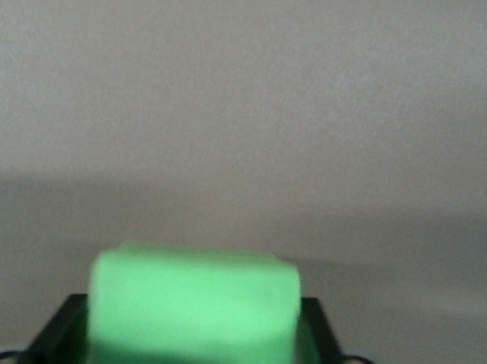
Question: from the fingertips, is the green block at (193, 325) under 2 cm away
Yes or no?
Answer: No.

